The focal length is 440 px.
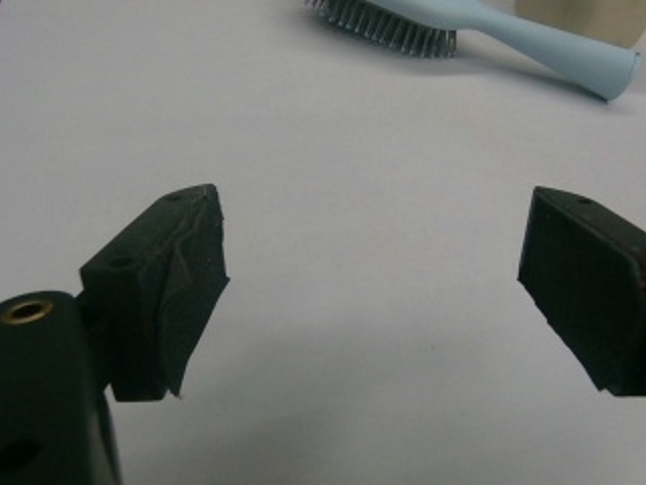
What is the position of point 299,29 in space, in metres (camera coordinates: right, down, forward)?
(-0.015, -0.145, 0.298)

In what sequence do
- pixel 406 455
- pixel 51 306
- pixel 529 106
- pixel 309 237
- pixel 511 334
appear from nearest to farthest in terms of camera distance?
pixel 51 306 < pixel 406 455 < pixel 511 334 < pixel 309 237 < pixel 529 106

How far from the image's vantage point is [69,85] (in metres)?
0.23

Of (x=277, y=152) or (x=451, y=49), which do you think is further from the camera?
(x=451, y=49)

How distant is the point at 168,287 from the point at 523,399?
11.6 centimetres

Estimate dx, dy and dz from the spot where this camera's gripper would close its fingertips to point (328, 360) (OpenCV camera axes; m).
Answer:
(-0.010, 0.042, 0.032)

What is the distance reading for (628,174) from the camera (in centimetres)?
22.6

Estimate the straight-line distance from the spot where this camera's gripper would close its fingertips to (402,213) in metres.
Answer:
0.09

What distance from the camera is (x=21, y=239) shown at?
16.0cm

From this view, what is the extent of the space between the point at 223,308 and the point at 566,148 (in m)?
0.20

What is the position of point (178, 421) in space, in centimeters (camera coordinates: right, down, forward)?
(-4.0, 5.0, 12.4)

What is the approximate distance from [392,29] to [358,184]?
145mm

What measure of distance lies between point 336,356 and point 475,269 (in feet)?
0.23

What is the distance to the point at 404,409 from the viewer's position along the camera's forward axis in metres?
0.13

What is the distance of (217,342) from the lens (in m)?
0.14

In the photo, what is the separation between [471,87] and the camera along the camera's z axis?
0.888 feet

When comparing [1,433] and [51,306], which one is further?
[51,306]

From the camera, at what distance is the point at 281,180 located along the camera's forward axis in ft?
0.64

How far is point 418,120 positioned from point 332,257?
113mm

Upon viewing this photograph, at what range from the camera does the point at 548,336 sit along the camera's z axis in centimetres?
15.3

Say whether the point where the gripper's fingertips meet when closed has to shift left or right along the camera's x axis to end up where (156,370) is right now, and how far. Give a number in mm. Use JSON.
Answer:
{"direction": "left", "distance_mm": 41}

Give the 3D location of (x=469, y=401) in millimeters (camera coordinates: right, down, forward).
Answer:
(46, 50, 134)

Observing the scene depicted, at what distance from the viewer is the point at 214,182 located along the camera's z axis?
189mm

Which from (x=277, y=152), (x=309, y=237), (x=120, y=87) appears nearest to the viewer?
(x=309, y=237)

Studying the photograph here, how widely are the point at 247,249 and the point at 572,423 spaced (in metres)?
0.12

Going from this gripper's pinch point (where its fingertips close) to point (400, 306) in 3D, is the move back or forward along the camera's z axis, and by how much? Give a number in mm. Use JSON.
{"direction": "forward", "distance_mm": 49}

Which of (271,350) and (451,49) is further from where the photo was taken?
(451,49)
